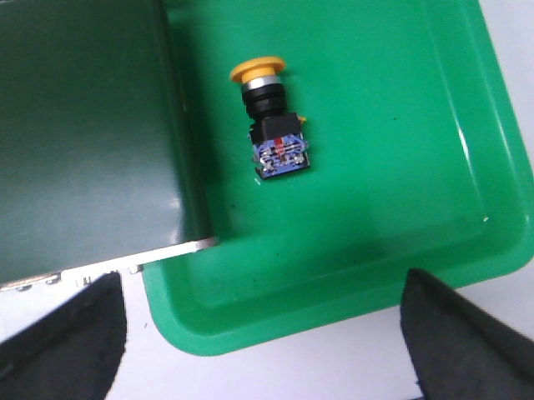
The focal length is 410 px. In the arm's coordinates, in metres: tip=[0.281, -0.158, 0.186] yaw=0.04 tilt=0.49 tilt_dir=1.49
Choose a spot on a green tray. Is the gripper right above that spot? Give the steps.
Green tray: at (392, 167)
Going straight down, the gripper lands at: (258, 268)
Error right in the image ≈ 0.099 m
Error up in the image ≈ 0.069 m
Image right, in the arm's axes = (cos(yaw), sin(yaw)) = (cos(0.04), sin(0.04)) = (0.999, 0.040)
Image up, in the arm's axes = (-sin(yaw), cos(yaw)) = (-0.040, 0.999)
Move = error right * image right + error up * image up = 0.099 * (0.999, 0.040) + 0.069 * (-0.040, 0.999) = (0.096, 0.073) m
New position = tip + move = (0.281, -0.158) + (0.096, 0.073) = (0.377, -0.085) m
Length of the move = sqrt(0.096^2 + 0.073^2) = 0.121 m
Lined up (within 0.02 m)? 0.121 >= 0.02, so no
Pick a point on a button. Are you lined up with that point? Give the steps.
Button: at (271, 112)
Going straight down, the gripper lands at: (258, 268)
Error right in the image ≈ 0.010 m
Error up in the image ≈ 0.101 m
Image right, in the arm's axes = (cos(yaw), sin(yaw)) = (cos(0.04), sin(0.04)) = (0.999, 0.040)
Image up, in the arm's axes = (-sin(yaw), cos(yaw)) = (-0.040, 0.999)
Move = error right * image right + error up * image up = 0.010 * (0.999, 0.040) + 0.101 * (-0.040, 0.999) = (0.006, 0.101) m
New position = tip + move = (0.281, -0.158) + (0.006, 0.101) = (0.287, -0.057) m
Length of the move = sqrt(0.006^2 + 0.101^2) = 0.101 m
Lined up (within 0.02 m)? 0.101 >= 0.02, so no
